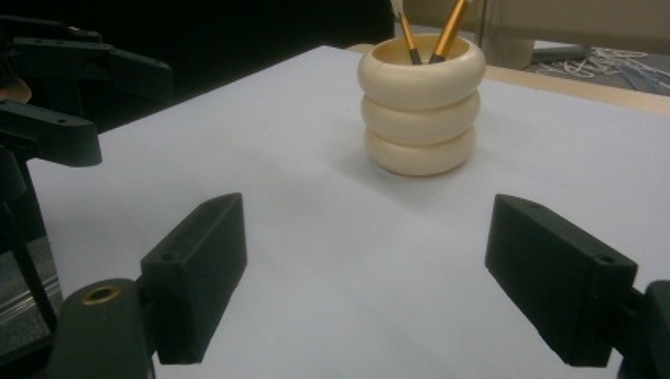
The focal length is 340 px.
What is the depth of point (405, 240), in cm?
25.1
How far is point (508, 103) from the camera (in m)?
0.392
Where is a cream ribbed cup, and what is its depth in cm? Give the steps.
Position in the image: (419, 105)
Opposite edges: (361, 106), (479, 106)
Apparent size = 479 - 361 = 118 px
Physical size: about 9.7 cm
Distance from the camera = focal length * physical size / apparent size = 340 * 9.7 / 118 = 27.9 cm
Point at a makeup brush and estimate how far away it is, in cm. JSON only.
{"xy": [413, 49], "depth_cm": 30.3}
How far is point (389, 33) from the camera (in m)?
1.310
